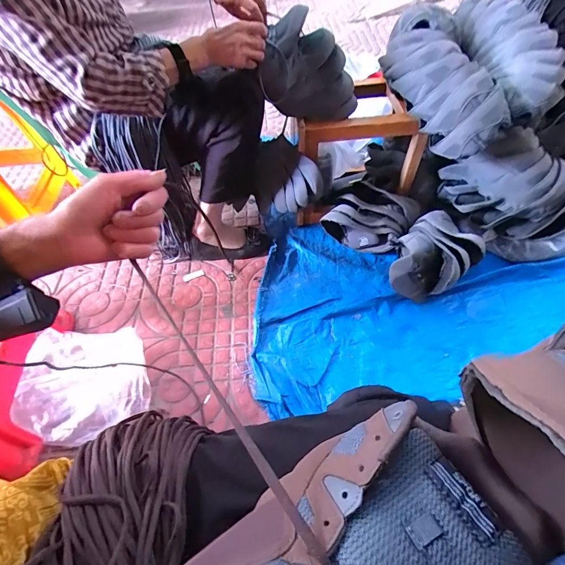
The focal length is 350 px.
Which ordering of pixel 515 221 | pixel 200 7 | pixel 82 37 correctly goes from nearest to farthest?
pixel 82 37
pixel 515 221
pixel 200 7

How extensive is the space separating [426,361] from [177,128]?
0.728 metres

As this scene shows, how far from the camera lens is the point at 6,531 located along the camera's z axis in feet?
0.926

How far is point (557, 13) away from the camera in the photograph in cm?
91.9

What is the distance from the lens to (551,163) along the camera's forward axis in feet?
2.644

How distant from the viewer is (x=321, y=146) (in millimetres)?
931

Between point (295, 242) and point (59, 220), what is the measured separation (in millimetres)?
748

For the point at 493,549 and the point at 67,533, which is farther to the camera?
the point at 67,533

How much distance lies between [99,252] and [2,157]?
104.9 centimetres

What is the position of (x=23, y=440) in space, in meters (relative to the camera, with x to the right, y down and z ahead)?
(-0.499, 0.304, 0.679)

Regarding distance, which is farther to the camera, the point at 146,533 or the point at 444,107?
the point at 444,107

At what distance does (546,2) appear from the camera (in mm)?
931

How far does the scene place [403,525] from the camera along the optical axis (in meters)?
0.184

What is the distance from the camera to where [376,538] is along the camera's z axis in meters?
0.180

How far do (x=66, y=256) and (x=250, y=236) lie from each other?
722 millimetres

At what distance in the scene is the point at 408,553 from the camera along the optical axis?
176 mm

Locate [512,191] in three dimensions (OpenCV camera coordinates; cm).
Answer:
(53.6, -21.2, 81.9)

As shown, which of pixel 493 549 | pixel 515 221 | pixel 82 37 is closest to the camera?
pixel 493 549

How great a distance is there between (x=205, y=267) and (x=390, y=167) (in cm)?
57.3

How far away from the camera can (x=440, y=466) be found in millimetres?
208

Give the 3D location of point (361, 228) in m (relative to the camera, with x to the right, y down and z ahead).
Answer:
(0.204, -0.140, 0.903)

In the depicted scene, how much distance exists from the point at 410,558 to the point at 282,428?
0.196m
